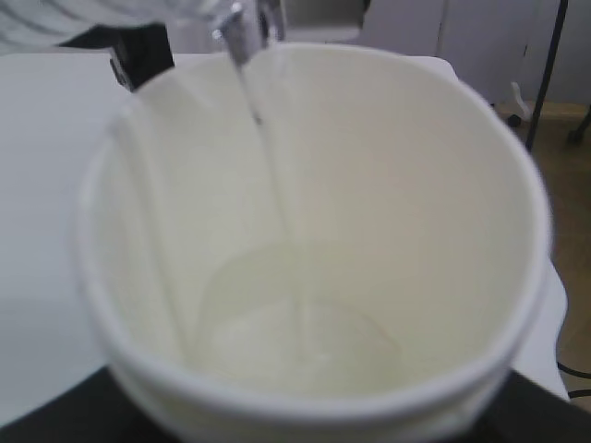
**How far away does the surface at <18, 251> sit from the point where this was shot? Roughly is fine. Spell it out.**
thirty centimetres

**Can you see a wooden floor?**
yes

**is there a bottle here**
no

